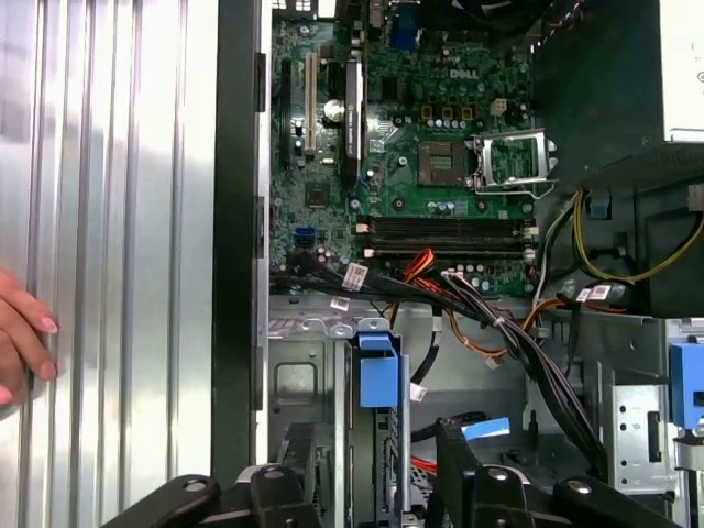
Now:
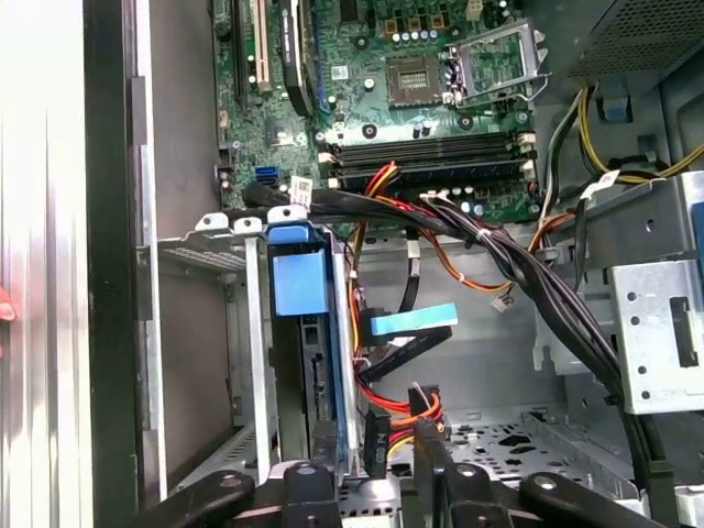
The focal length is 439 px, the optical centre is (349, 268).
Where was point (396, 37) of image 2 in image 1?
[431, 123]
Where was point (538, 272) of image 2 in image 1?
[543, 363]
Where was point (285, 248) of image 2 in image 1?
[371, 353]
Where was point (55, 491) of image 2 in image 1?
[75, 510]
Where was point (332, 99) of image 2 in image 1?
[371, 173]
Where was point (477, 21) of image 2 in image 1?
[499, 116]
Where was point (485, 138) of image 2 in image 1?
[496, 222]
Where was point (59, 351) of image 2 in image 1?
[85, 378]
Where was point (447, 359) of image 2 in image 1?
[443, 405]
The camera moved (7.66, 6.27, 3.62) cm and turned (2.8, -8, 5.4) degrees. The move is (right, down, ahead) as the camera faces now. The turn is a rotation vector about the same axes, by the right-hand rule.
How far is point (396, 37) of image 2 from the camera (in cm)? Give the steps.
Same point in image 1: (431, 123)
Lens distortion: small
Without the rotation = (431, 123) rotated by (-2.8, 8, -5.4) degrees = (481, 132)
Parallax in y = 132 - 37 = 95 px
Pixels from centre = 132 - 268 = -136 px
Depth = (focal length * move down - pixels from centre * move ahead) / parallax = (439 * 6.27 - (-136) * 3.62) / 95 = (2752.53 - (-492.32)) / 95 = 3244.85 / 95 = 34.2 cm
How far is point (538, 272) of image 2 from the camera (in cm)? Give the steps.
Same point in image 1: (543, 363)
Lens distortion: small
Without the rotation = (543, 363) rotated by (-2.8, 8, -5.4) degrees = (635, 371)
Parallax in y = 371 - 272 = 99 px
Pixels from centre = 371 - 268 = 103 px
Depth = (focal length * move down - pixels from centre * move ahead) / parallax = (439 * 6.27 - 103 * 3.62) / 99 = (2752.53 - 372.86) / 99 = 2379.67 / 99 = 24.0 cm
